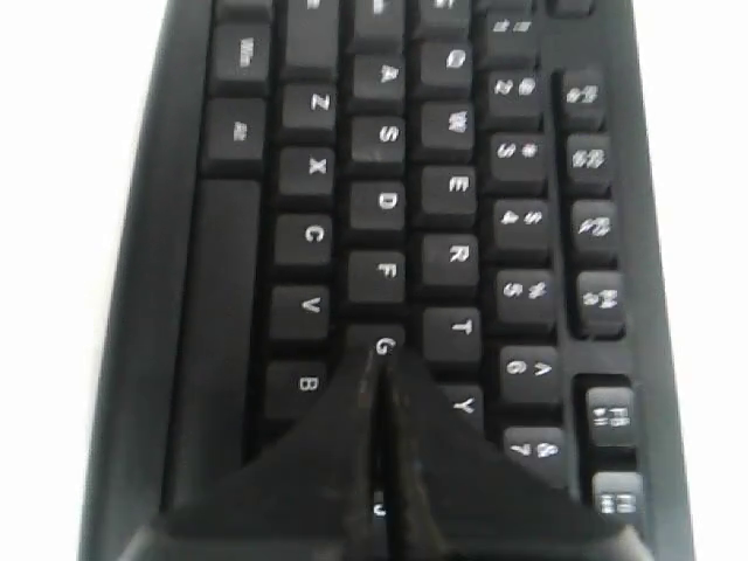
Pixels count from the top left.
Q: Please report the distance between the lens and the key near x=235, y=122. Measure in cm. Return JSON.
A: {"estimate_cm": 15.6}
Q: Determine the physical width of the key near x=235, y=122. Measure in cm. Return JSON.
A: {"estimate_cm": 1.6}
